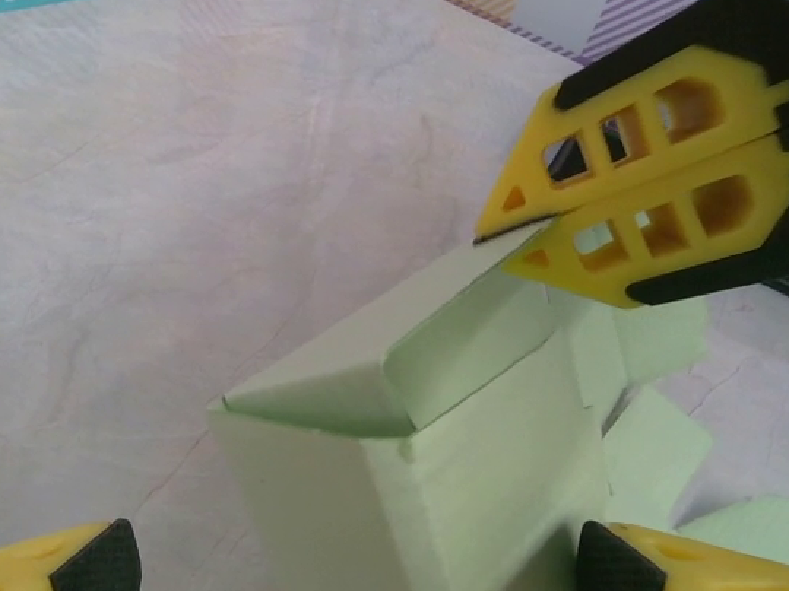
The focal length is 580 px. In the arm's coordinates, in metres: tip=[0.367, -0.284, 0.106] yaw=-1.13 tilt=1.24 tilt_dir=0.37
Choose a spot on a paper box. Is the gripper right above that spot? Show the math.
Paper box: at (417, 454)
Going straight down, the gripper lands at: (357, 555)
Gap right in the image ≈ 0.002 m
Gap up in the image ≈ 0.002 m
Image right, in the arm's axes = (cos(yaw), sin(yaw)) = (cos(-1.13), sin(-1.13)) = (0.427, -0.904)
Image up, in the arm's axes = (-sin(yaw), cos(yaw)) = (0.904, 0.427)
Move = gap right · image right + gap up · image up = 0.002 · (0.427, -0.904) + 0.002 · (0.904, 0.427) = (0.003, -0.001) m
Target = tip + move = (0.367, -0.284) + (0.003, -0.001) = (0.370, -0.285) m
Distance to move = √(0.003² + (-0.001)²) = 0.003 m
Lined up (within 0.02 m)? 0.003 < 0.02, so yes
